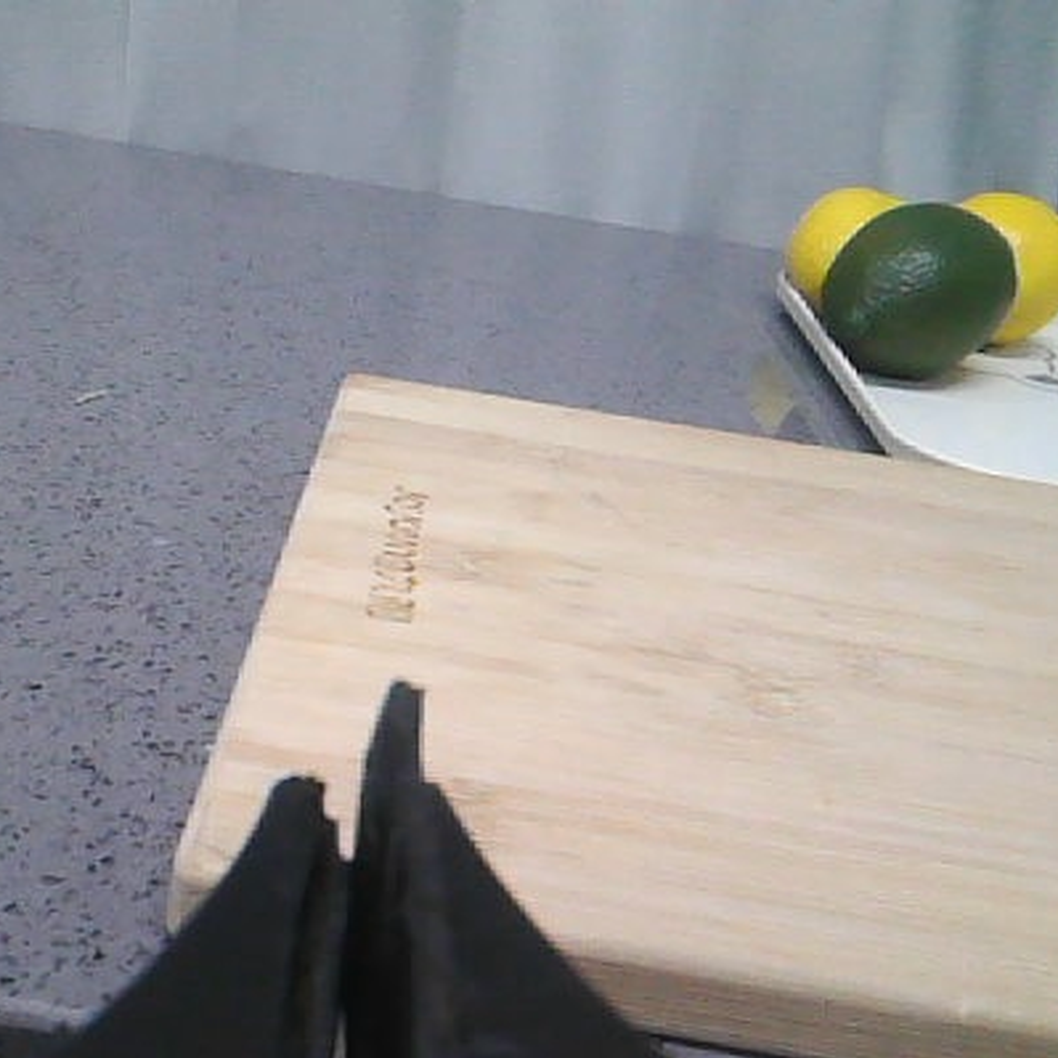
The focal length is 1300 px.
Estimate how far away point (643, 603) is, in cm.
29.7
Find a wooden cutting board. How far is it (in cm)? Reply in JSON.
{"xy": [825, 741], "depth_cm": 25.5}
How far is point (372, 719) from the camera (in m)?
0.240
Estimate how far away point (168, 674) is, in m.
0.274
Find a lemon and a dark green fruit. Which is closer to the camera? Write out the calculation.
Lemon: at (1043, 239), depth: about 56.7 cm
Dark green fruit: at (918, 285), depth: about 50.2 cm
Depths: 50.2 < 56.7
Closer to the camera: dark green fruit
